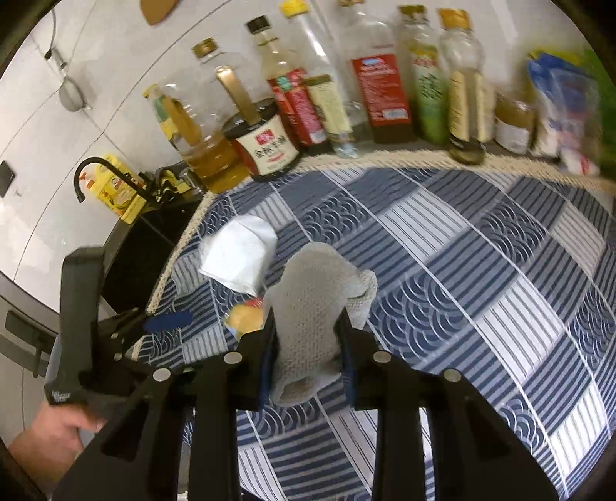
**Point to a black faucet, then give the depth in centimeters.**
(x=118, y=173), 50.4 centimeters

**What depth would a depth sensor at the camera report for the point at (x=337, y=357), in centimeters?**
~9.7 centimeters

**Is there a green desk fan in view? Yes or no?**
No

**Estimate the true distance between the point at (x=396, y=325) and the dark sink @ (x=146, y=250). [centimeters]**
~78.8 centimeters

